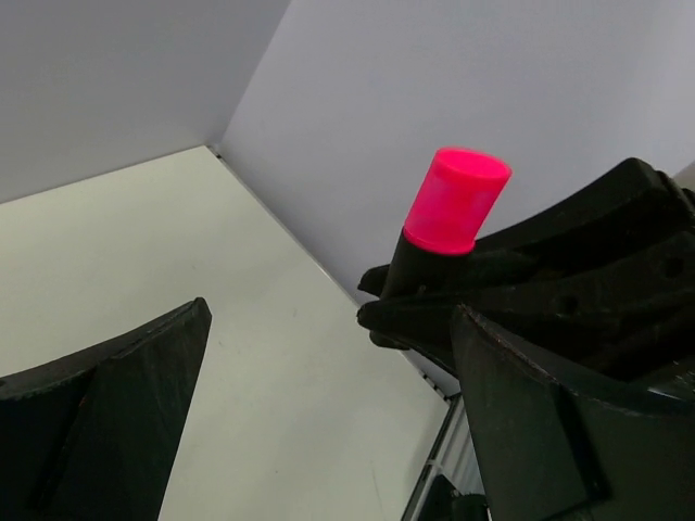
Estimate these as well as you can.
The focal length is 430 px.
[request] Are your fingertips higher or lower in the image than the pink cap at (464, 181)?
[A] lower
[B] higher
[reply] [A]
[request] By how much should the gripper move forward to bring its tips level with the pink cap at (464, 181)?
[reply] 0.021 meters
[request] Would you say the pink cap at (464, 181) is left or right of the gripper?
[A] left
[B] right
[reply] [B]
